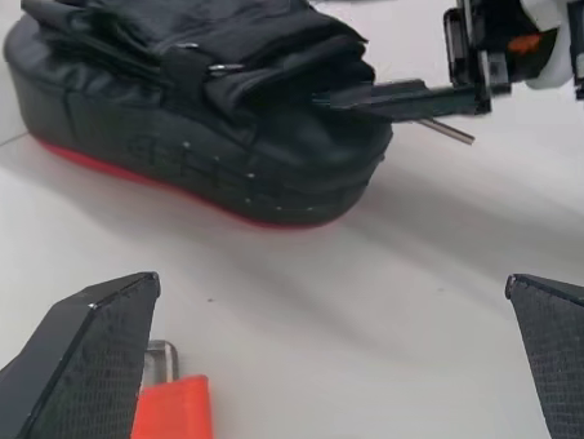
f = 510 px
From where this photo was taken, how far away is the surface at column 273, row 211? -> approximately 250 millimetres
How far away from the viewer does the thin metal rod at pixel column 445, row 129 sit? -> approximately 373 millimetres
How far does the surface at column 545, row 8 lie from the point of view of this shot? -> approximately 193 millimetres
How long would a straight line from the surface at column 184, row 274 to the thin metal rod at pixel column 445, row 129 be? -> approximately 231 millimetres
